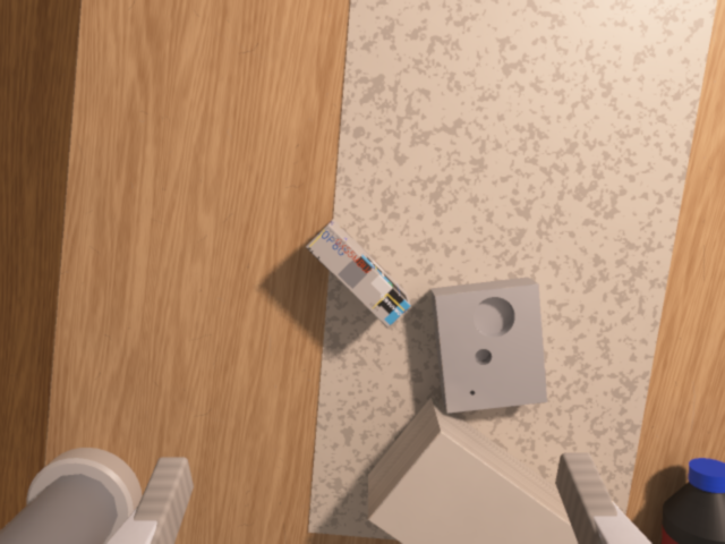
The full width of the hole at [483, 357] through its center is 13 mm.
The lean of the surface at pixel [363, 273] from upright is 90°.
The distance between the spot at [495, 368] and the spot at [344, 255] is 148 mm.
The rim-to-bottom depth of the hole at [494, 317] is 10 mm.
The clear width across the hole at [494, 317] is 32 mm.
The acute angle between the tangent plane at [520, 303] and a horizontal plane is 0°.
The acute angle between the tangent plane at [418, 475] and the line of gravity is 90°.
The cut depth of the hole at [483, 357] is 12 mm.
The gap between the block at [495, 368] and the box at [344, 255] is 20 mm.
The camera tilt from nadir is 9°.
